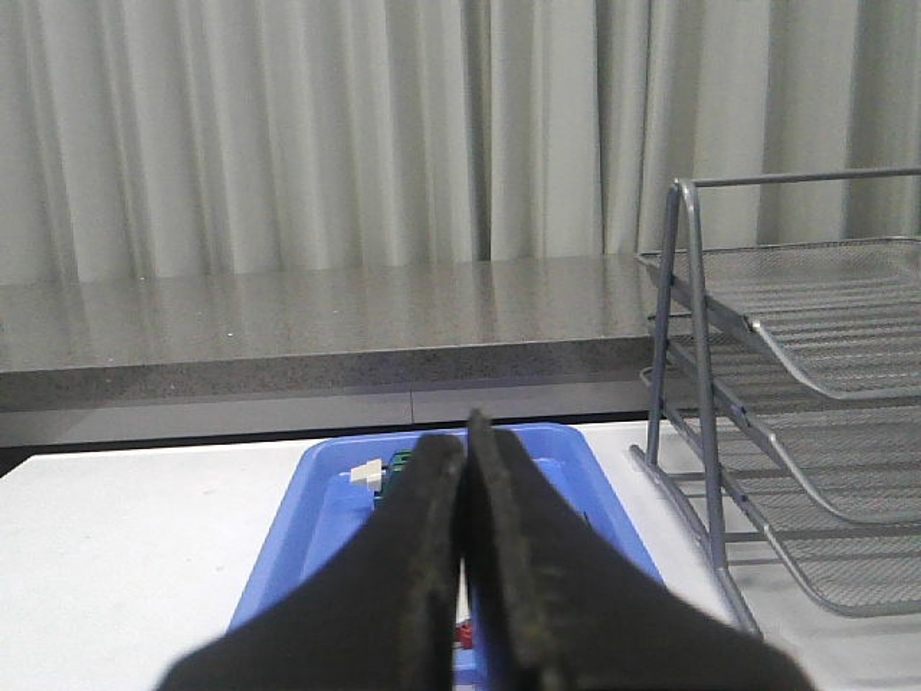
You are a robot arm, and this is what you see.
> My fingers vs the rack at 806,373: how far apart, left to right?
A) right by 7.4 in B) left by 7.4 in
A
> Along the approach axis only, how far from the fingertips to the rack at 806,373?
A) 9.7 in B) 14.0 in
A
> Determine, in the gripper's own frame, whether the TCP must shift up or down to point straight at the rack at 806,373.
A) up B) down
B
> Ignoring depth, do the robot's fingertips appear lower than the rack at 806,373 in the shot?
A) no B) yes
B
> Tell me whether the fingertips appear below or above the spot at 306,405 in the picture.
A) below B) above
A
